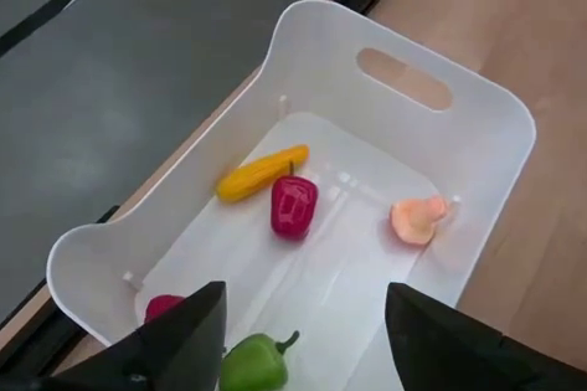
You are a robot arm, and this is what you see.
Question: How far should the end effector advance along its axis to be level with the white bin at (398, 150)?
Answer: Around 164mm

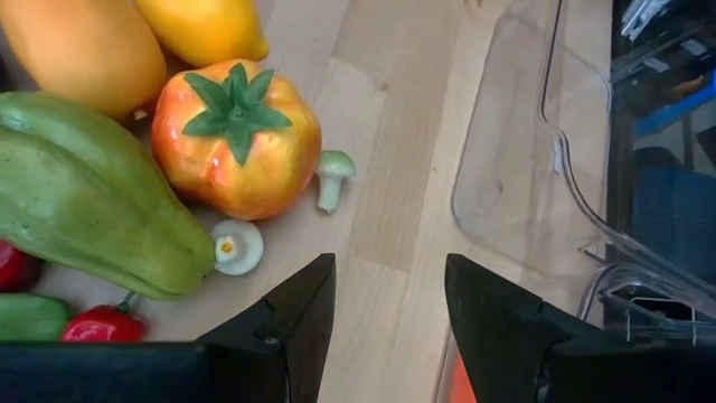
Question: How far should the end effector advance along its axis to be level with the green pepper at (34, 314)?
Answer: Around 31mm

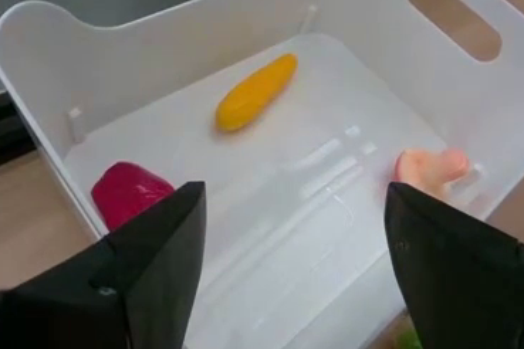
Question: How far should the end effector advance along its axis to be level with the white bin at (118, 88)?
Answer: Around 99mm

